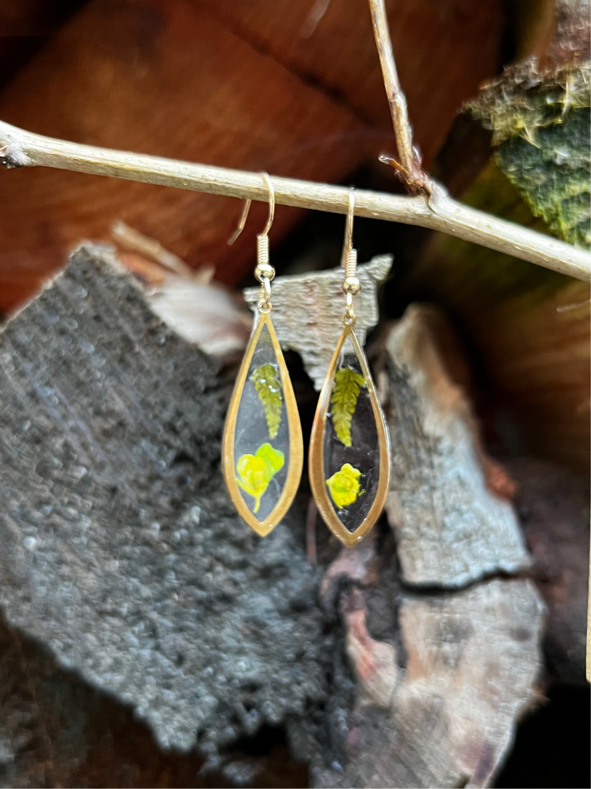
depth of the marquise gold frame @ (292, 436) = 11.8 centimetres.
the gold dangle earring @ (262, 412) depth from viewpoint = 11.7 centimetres.
distance from camera to the dried leaf fragment @ (344, 401) = 11.7 centimetres.
the surface at (75, 382) depth value = 11.5 centimetres.
depth of the surface at (132, 236) = 15.4 centimetres.
camera-to-surface at (138, 559) distance = 11.7 centimetres.
direct distance the gold dangle earring @ (262, 412)–the dried leaf fragment @ (344, 401) = 1.4 centimetres.
